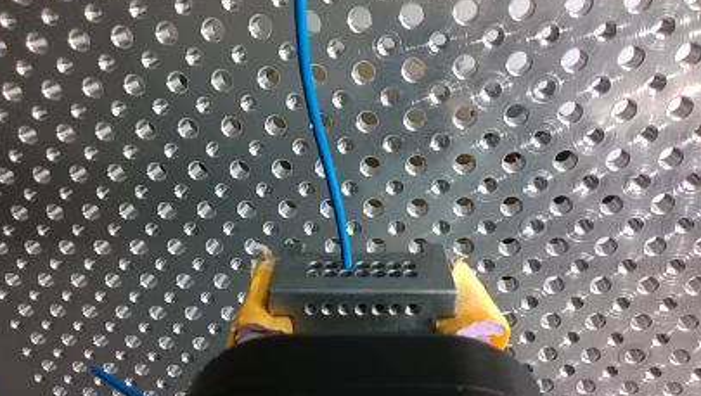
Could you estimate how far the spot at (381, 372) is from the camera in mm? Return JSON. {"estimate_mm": 78}
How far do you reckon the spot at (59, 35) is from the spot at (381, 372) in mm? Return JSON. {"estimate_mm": 216}
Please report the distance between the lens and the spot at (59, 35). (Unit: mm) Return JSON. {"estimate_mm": 224}
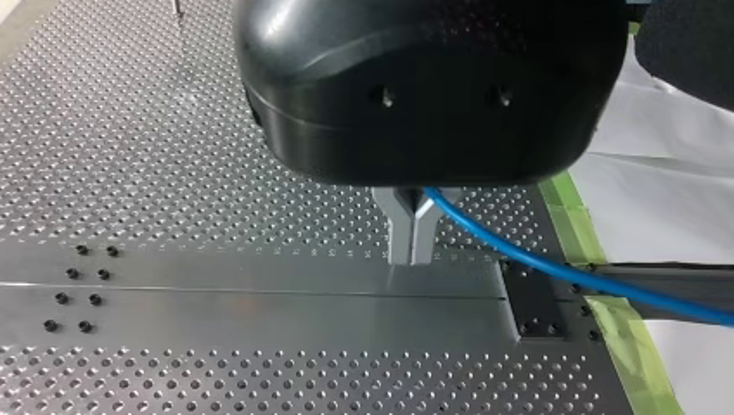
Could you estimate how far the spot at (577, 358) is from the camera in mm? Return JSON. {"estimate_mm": 527}
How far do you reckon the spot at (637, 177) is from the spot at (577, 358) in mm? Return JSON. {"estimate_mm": 343}
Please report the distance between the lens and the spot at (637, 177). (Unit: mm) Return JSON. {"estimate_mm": 747}
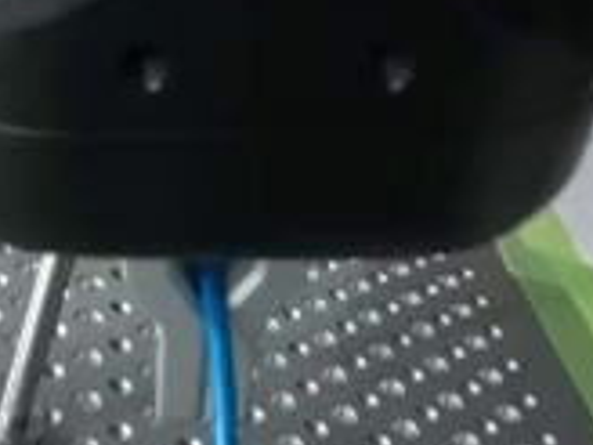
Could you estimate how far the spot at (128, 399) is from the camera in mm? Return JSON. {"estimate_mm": 302}
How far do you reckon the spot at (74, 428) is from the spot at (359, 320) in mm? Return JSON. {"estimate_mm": 133}
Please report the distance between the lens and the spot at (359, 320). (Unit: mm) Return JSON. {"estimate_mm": 387}
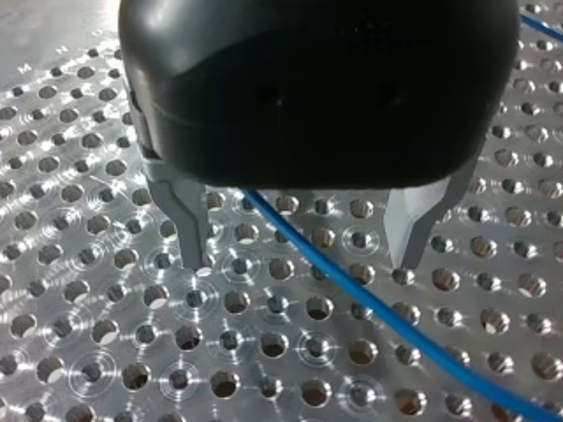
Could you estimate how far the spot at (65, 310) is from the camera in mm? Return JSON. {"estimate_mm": 181}
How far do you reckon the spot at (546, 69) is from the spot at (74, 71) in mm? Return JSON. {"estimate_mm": 217}
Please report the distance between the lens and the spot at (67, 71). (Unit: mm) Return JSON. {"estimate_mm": 253}
